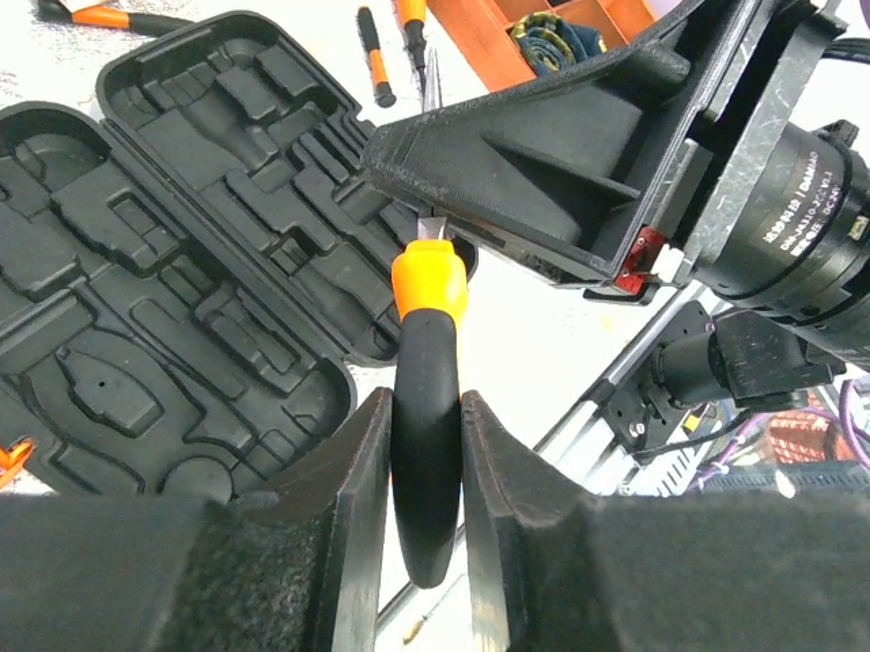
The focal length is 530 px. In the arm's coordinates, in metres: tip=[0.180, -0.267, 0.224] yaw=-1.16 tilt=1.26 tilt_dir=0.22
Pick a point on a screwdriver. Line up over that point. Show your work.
Screwdriver: at (430, 281)
Where the gripper would land: (424, 399)
Gap right in the image: about -0.006 m
Gap up in the image: about 0.030 m
Image right, in the arm's axes = (cos(yaw), sin(yaw)) = (cos(-1.16), sin(-1.16)) = (0.399, -0.917)
Image up, in the arm's axes = (-sin(yaw), cos(yaw)) = (0.917, 0.399)
Move = gap right * image right + gap up * image up = -0.006 * (0.399, -0.917) + 0.030 * (0.917, 0.399) = (0.025, 0.017) m
New position = tip + move = (0.180, -0.267) + (0.025, 0.017) = (0.205, -0.250) m
Distance to move = sqrt(0.025^2 + 0.017^2) = 0.030 m
Already lined up (within 0.02 m)? 0.030 >= 0.02, so no
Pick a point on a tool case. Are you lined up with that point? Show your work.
Tool case: at (200, 247)
Where the gripper would land: (424, 399)
Gap right in the image: about -0.054 m
Gap up in the image: about 0.119 m
Image right, in the arm's axes = (cos(yaw), sin(yaw)) = (cos(-1.16), sin(-1.16)) = (0.399, -0.917)
Image up, in the arm's axes = (-sin(yaw), cos(yaw)) = (0.917, 0.399)
Move = gap right * image right + gap up * image up = -0.054 * (0.399, -0.917) + 0.119 * (0.917, 0.399) = (0.088, 0.097) m
New position = tip + move = (0.180, -0.267) + (0.088, 0.097) = (0.268, -0.170) m
Distance to move = sqrt(0.088^2 + 0.097^2) = 0.131 m
Lined up (within 0.02 m)? 0.131 >= 0.02, so no
